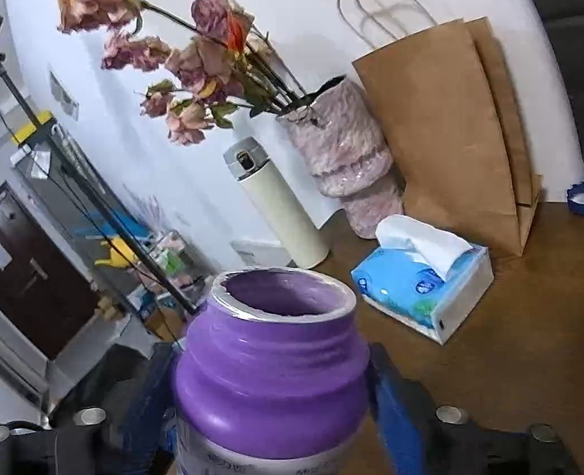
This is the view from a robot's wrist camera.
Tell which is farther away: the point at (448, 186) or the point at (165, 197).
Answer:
the point at (165, 197)
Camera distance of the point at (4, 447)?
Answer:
It's 5.0 cm away.
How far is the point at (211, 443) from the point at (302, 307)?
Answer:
About 5.6 cm, straight-line.
